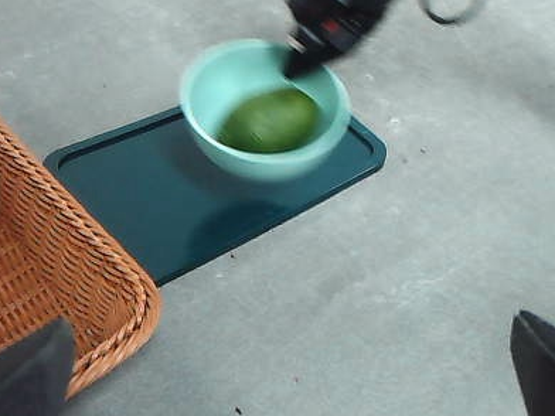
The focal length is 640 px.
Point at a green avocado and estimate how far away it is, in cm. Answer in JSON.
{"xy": [269, 120], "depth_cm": 50.5}
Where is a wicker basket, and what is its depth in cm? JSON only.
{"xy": [58, 263], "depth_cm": 43.2}
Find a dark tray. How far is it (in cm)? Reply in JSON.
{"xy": [157, 200], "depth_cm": 51.4}
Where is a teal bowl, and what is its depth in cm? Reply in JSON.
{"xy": [256, 153], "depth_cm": 49.6}
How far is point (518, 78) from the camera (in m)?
0.688
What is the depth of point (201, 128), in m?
0.479
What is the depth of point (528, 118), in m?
0.642
